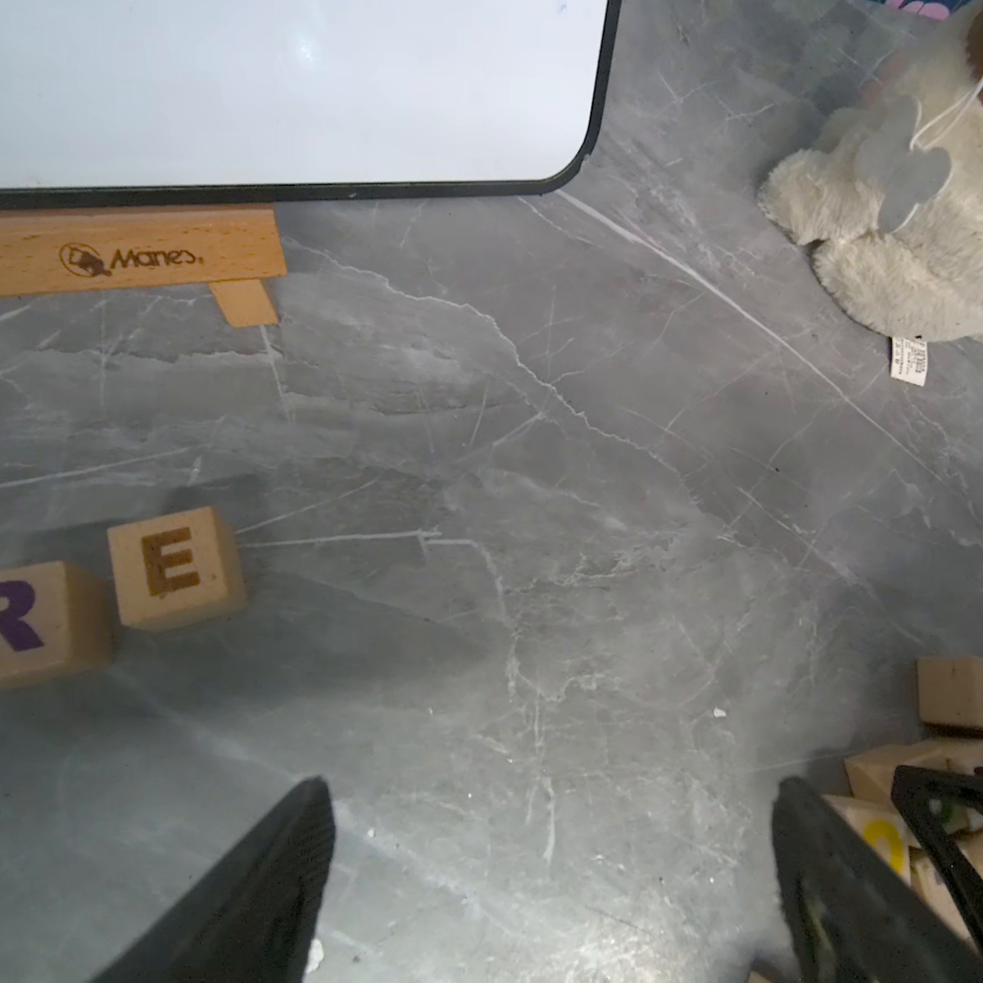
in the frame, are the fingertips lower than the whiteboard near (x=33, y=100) yes
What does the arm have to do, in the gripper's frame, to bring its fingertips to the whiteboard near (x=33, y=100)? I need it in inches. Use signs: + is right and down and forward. (-5.8, -4.4, +4.8)
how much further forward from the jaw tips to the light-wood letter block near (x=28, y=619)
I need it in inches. 2.5
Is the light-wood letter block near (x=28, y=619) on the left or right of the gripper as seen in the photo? left
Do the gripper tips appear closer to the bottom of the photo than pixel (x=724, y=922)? no
